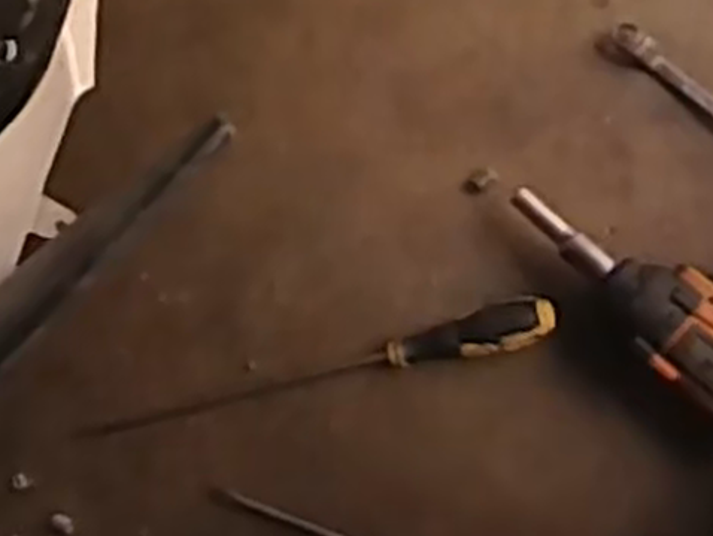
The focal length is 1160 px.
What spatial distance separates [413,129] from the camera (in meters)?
0.787

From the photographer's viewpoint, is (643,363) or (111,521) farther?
(111,521)

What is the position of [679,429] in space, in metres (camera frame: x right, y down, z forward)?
(0.208, 0.104, 0.737)

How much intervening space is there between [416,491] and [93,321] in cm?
26.0

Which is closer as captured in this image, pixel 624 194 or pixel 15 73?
pixel 15 73

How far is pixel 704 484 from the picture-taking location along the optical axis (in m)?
0.749

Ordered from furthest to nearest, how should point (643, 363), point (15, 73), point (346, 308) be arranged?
point (346, 308), point (643, 363), point (15, 73)

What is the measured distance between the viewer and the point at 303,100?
2.645 feet

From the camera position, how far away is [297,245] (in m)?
0.811

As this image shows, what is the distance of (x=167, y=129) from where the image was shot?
0.819 m

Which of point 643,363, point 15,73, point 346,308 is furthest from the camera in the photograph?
point 346,308

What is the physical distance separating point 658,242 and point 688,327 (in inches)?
3.74

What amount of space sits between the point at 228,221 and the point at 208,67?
108 mm

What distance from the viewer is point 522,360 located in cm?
76.8

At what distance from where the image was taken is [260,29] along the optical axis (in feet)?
2.639

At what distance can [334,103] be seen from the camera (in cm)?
80.0

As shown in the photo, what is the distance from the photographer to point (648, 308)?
70.6cm

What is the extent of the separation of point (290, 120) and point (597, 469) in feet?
1.041

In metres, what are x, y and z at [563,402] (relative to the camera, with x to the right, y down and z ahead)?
(0.137, 0.089, 0.761)

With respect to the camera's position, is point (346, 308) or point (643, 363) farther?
point (346, 308)

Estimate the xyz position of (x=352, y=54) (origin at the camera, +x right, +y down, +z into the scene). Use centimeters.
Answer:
(-0.2, -14.6, 79.7)

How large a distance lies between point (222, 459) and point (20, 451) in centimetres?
15.2

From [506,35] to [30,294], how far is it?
1.151ft
